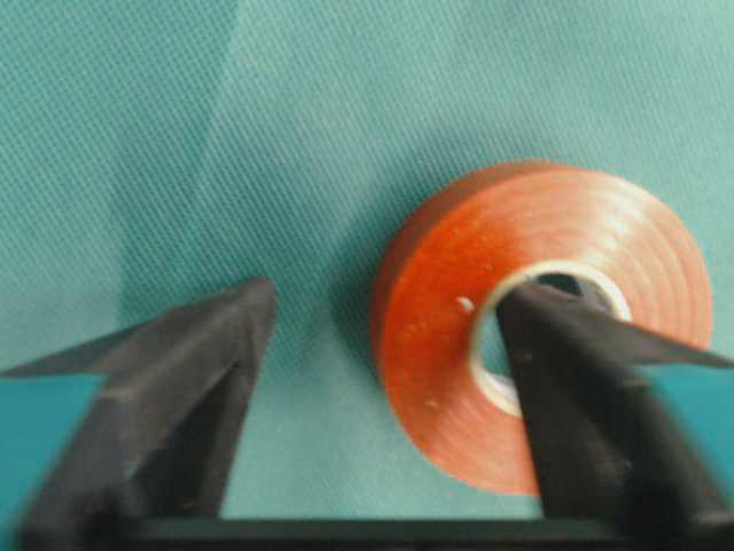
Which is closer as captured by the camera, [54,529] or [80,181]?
[54,529]

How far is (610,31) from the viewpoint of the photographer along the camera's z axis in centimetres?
15.0

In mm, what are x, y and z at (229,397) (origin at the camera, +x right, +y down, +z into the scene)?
(-25, 25, 145)

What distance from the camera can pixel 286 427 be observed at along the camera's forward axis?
16.4 cm

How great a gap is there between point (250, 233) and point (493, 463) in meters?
0.070

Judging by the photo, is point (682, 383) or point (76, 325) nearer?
point (682, 383)

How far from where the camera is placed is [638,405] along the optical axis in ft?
0.306

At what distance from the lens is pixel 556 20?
14.8cm

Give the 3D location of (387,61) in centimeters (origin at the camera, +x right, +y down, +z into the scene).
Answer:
(0.6, -4.1, 14.4)

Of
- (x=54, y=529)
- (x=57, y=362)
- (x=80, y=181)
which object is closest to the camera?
(x=54, y=529)

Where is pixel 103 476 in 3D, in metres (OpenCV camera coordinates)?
(-0.031, 0.026, 0.090)

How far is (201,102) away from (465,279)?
0.200 ft

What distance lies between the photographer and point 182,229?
14.7 cm

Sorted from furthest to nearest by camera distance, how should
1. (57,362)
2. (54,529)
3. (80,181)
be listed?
(80,181), (57,362), (54,529)

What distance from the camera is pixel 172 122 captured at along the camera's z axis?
140mm

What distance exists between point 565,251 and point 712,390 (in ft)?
0.169

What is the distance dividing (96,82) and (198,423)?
6.6 cm

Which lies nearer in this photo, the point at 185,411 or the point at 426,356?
the point at 185,411

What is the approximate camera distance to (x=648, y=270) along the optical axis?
14.7 cm

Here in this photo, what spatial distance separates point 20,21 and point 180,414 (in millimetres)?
77

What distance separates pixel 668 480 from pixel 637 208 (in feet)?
0.225

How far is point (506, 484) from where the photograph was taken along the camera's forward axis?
0.157 m

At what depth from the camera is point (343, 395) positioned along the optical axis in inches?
6.45
